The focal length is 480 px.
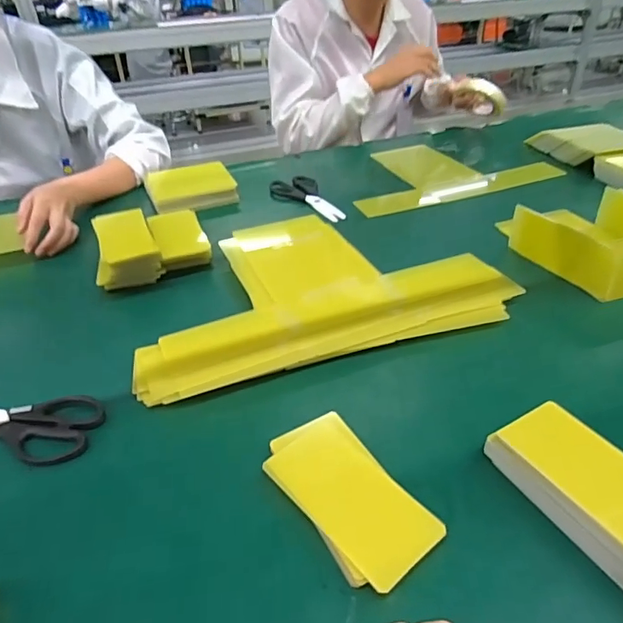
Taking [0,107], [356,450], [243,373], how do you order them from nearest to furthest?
[356,450] → [243,373] → [0,107]

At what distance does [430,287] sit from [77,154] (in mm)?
786

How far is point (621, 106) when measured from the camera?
1219 mm

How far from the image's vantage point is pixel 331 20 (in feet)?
3.483

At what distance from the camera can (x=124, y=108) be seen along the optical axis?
92.1 cm

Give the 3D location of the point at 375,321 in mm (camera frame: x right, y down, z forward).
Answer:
(71, 11, 533)

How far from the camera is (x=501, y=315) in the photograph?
55.9cm

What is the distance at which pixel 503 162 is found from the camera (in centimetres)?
112.1

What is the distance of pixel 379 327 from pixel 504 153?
82.8cm

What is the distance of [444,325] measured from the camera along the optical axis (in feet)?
1.780

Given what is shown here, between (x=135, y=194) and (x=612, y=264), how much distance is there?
0.789 metres

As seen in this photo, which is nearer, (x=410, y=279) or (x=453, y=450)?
(x=453, y=450)

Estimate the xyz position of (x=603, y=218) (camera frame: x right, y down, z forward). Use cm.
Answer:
(42.9, -13.6, 70.3)

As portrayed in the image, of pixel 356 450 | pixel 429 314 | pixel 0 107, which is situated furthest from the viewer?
pixel 0 107

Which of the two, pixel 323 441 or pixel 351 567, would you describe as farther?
pixel 323 441

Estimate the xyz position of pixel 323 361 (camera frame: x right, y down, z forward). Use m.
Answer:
(0.013, 0.053, 0.507)

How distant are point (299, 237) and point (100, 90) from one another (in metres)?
0.539

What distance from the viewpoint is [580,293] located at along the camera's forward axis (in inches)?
24.15

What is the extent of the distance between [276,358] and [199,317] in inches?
8.40

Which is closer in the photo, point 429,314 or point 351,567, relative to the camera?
point 351,567

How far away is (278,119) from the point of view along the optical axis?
3.578 feet

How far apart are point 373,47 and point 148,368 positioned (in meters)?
0.951

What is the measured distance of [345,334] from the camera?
523 mm
